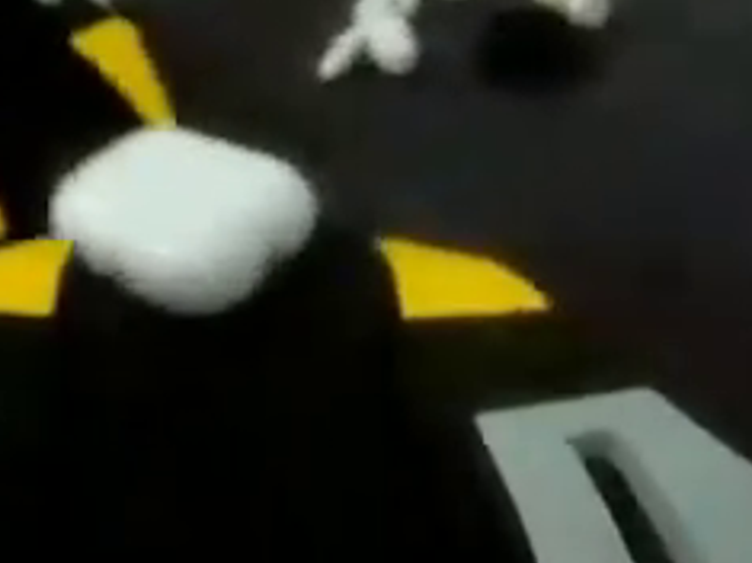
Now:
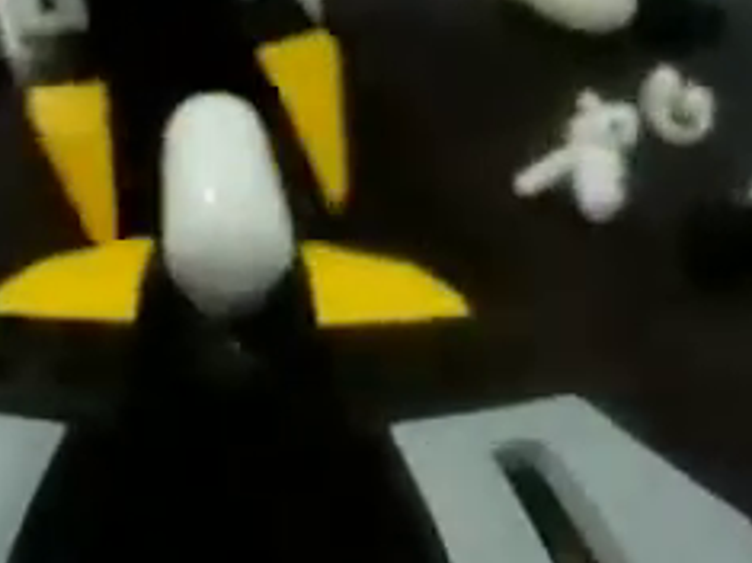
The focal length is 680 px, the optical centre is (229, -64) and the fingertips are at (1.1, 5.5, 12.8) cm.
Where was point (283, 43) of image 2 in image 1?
[89, 31]
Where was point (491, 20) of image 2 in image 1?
out of view
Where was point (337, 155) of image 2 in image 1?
[158, 97]
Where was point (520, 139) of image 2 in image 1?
[316, 41]
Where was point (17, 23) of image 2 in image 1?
out of view
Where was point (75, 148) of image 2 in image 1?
out of view
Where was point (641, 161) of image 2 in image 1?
[426, 18]
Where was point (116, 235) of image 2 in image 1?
[9, 230]
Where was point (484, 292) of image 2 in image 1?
[323, 162]
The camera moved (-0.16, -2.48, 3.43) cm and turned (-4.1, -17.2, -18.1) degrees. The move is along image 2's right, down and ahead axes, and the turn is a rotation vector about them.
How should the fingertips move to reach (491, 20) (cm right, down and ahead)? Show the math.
Match in image 1: out of view, so can't triangulate
Depth ~ 28.1 cm
Right of the camera ~ 11.5 cm
Down from the camera ~ 3.7 cm
From the fingertips = (right, down, depth) - fingertips = (11.5, 3.7, 28.1) - (1.1, 5.5, 12.8) = (10.4, -1.8, 15.3) cm
Between the fingers? no
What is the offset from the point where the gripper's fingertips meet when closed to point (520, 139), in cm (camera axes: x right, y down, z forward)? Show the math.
Match in image 1: (316, 41)
Lens distortion: too large to triangulate
Depth ~ 19.5 cm
Right of the camera ~ 9.2 cm
Down from the camera ~ 6.4 cm
From the fingertips = (right, down, depth) - fingertips = (9.2, 6.4, 19.5) - (1.1, 5.5, 12.8) = (8.1, 0.9, 6.7) cm
Between the fingers? no
